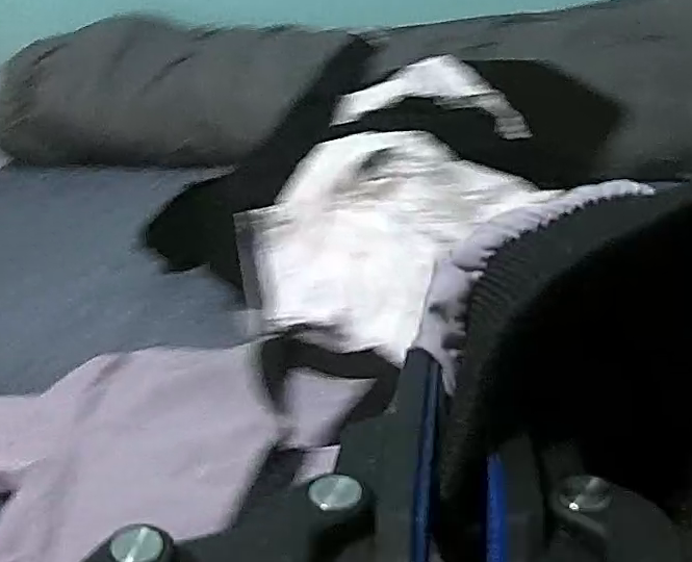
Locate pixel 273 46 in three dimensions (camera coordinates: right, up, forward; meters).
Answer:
(-0.149, 0.440, 1.156)

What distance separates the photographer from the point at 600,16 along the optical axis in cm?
93.8

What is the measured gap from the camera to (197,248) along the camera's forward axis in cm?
91.1

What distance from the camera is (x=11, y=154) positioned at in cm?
130.4

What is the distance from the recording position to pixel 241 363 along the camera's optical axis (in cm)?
70.0

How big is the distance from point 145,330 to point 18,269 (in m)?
0.364

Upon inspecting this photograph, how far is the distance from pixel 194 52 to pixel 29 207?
46.2 centimetres

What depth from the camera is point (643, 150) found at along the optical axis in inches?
33.76

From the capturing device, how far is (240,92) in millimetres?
1098

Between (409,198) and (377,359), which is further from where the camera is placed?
(409,198)

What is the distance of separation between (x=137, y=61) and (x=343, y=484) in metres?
1.299

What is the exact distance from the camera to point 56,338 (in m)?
0.843

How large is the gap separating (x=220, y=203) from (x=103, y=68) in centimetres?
62.1

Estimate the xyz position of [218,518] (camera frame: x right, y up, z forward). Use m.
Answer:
(-0.123, -0.220, 0.556)

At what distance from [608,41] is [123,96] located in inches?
35.55

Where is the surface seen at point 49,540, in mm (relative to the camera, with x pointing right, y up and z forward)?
(-301, -261, 549)

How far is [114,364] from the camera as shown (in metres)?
0.727

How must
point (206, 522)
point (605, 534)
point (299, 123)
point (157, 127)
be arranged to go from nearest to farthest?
point (605, 534), point (206, 522), point (299, 123), point (157, 127)

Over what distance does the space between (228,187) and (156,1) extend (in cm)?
82.5

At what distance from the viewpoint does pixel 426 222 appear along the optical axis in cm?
78.1

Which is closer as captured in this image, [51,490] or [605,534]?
[605,534]

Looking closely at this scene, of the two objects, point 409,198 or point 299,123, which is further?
point 299,123

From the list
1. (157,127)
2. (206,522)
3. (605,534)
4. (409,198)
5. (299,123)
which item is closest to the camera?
(605,534)
